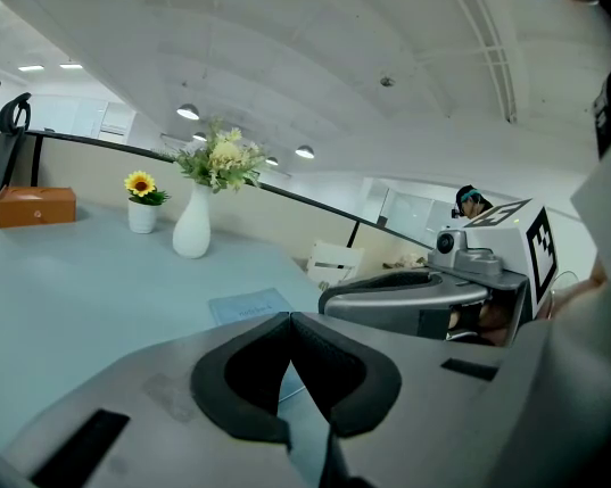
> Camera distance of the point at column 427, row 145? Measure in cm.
about 270.8 cm
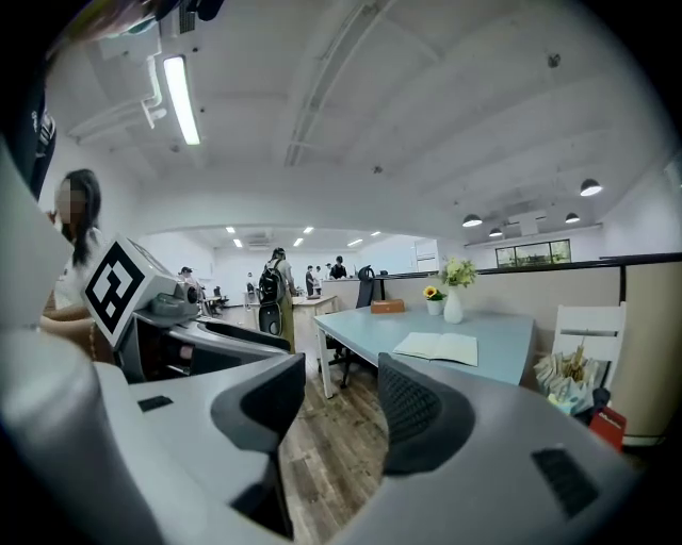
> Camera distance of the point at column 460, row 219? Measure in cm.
about 437.2 cm
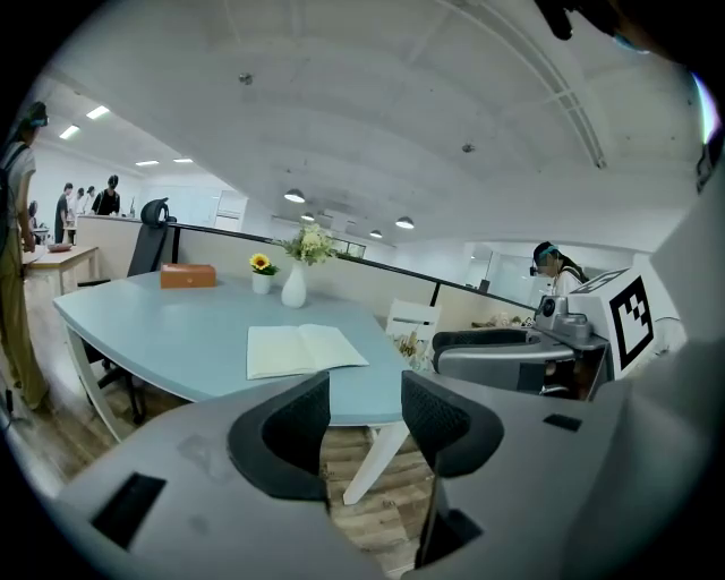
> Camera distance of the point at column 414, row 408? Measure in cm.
about 9.2 cm
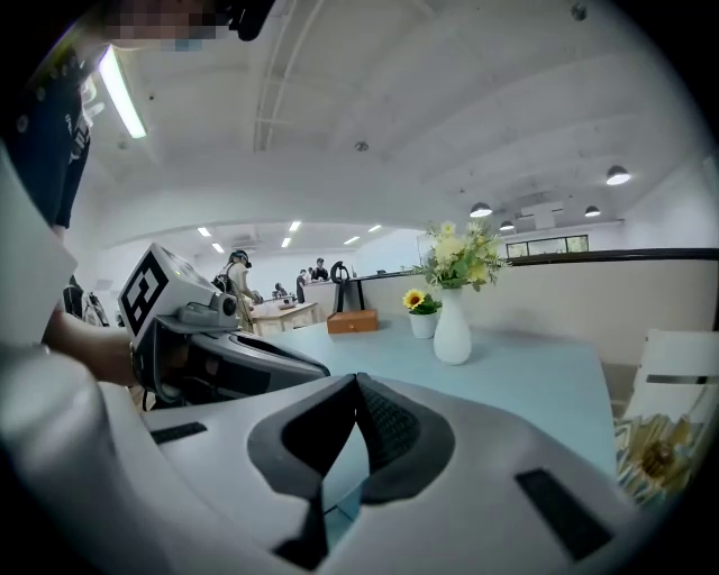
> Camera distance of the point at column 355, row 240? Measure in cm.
about 557.0 cm
